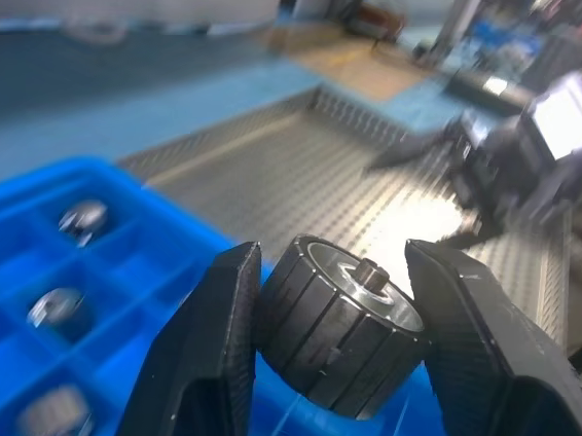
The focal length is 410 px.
| sensor-to-seventh roller at pixel (x=346, y=325) distance | 7.8 centimetres |
| farther from lens, pixel (x=387, y=217) or pixel (x=561, y=81) | Pixel (x=387, y=217) |
| pixel (x=384, y=299) z distance from camera | 8.7 centimetres |
| pixel (x=68, y=435) distance from viewpoint | 18.9 centimetres |
| pixel (x=94, y=234) camera range | 30.2 centimetres |
| less depth (pixel (x=408, y=187) vs pixel (x=92, y=386)) | Pixel (x=92, y=386) |
| the seventh roller at pixel (x=346, y=325) distance from pixel (x=68, y=435) | 18.2 centimetres |
| point-to-point distance pixel (x=387, y=217)–pixel (x=94, y=234) | 31.0 centimetres |
